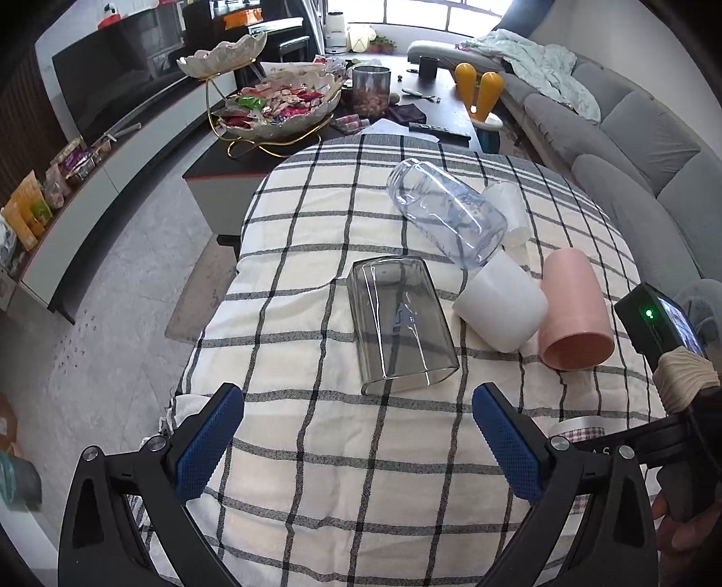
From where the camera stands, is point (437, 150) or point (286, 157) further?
point (286, 157)

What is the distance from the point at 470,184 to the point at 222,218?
589 mm

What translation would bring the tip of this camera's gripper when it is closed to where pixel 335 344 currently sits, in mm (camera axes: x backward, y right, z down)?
(-97, -19, -4)

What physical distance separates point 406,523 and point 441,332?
0.481 ft

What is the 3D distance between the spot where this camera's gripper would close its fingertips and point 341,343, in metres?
0.098

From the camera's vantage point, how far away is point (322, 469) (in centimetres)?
17.9

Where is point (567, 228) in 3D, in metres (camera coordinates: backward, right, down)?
(-0.304, 0.302, -0.113)

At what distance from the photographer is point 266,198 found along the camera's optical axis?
316 mm

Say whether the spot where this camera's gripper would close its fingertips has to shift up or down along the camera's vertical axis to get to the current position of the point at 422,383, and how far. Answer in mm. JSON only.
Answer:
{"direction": "down", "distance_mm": 26}

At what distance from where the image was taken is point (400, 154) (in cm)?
36.3

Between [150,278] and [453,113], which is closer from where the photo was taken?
[453,113]

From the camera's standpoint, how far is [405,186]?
0.824ft

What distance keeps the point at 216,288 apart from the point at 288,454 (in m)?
0.796

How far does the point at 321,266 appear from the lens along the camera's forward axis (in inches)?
10.42

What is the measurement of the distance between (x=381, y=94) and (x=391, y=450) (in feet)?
2.494

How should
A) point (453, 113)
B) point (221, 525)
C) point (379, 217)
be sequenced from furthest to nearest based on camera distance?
point (453, 113), point (379, 217), point (221, 525)

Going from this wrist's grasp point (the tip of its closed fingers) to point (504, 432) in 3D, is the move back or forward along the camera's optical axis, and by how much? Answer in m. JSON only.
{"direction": "back", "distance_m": 0.055}

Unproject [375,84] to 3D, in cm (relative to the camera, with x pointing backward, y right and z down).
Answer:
(-54.0, 4.4, -56.7)

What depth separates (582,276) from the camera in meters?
0.192

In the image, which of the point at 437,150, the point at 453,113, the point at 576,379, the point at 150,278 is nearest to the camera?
the point at 576,379

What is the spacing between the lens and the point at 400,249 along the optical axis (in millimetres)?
274

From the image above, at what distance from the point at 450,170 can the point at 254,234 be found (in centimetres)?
27.7

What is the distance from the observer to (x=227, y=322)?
0.775 feet

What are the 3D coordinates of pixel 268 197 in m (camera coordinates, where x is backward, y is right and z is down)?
(-0.316, -0.112, -0.137)

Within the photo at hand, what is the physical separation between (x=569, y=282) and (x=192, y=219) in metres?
1.275

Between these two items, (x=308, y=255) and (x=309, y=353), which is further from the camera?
(x=308, y=255)

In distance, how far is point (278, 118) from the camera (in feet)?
1.500
